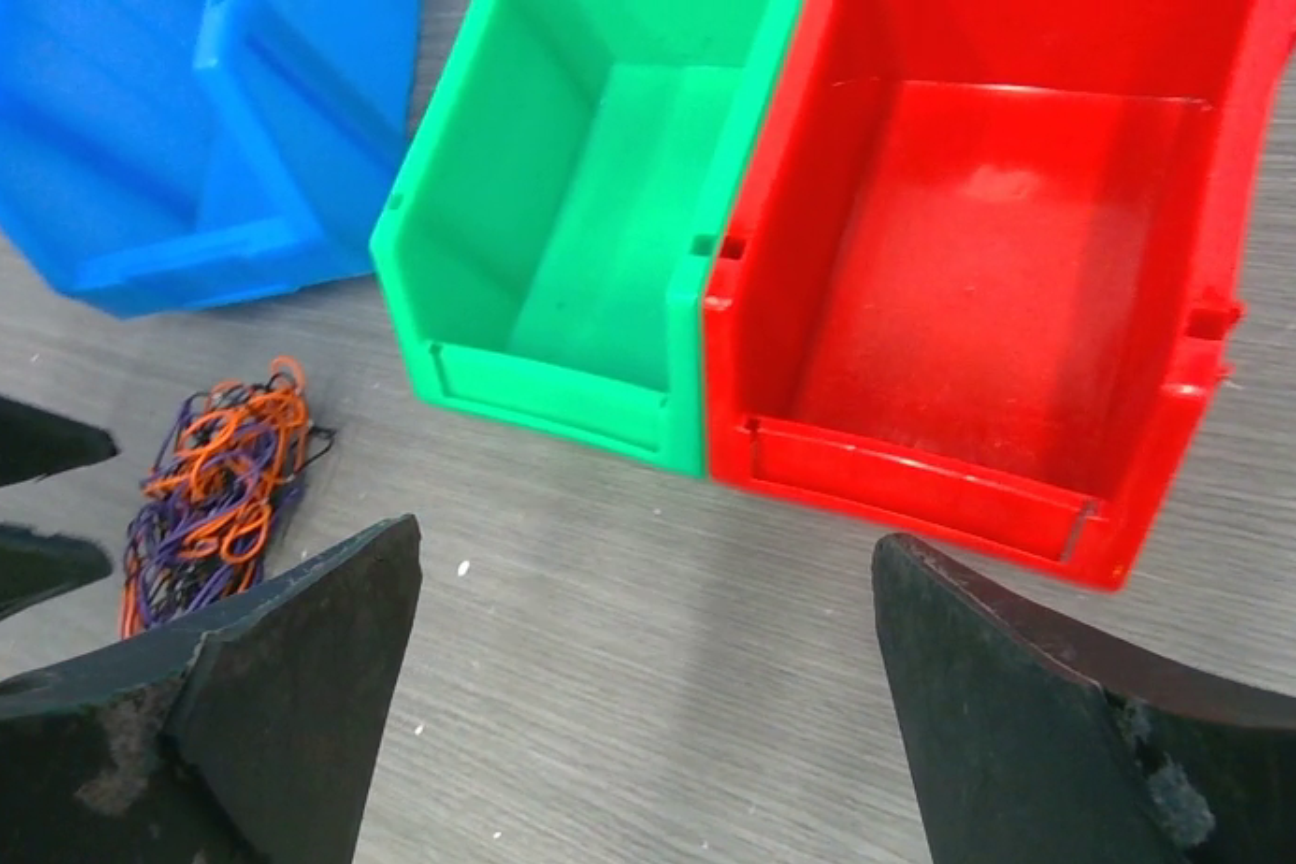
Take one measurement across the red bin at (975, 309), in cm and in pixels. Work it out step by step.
Real size ≈ 12.1 cm
Opposite edges: (748, 173), (1239, 304)
Apparent size = sqrt((1239 - 748)^2 + (304 - 173)^2) = 508 px
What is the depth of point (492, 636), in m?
0.30
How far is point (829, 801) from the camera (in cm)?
24.9
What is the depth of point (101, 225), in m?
0.37
